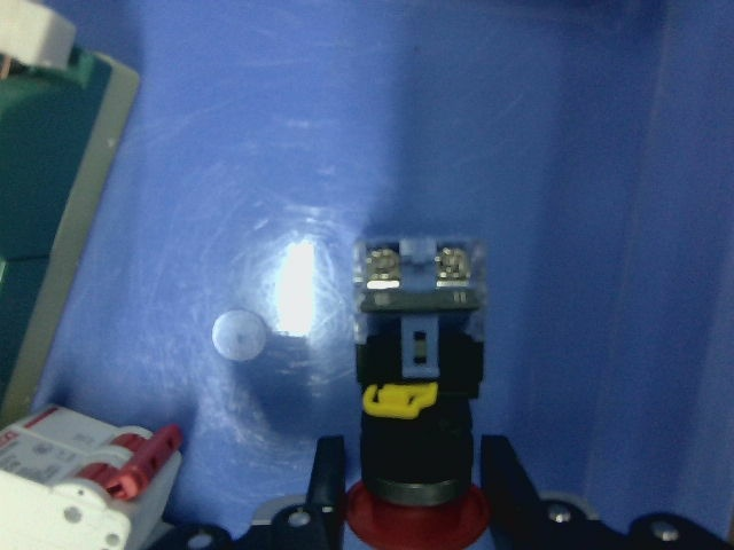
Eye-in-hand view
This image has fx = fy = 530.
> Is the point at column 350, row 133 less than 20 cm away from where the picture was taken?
yes
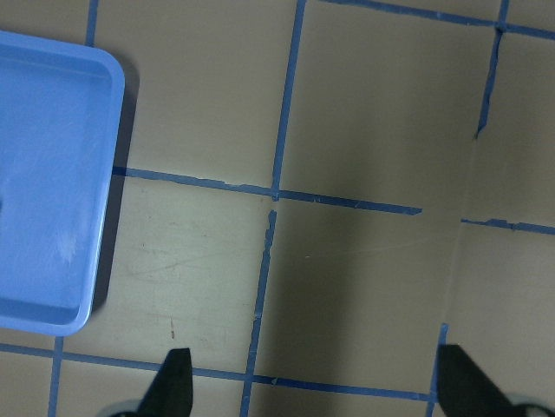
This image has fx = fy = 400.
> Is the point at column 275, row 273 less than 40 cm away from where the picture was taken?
no
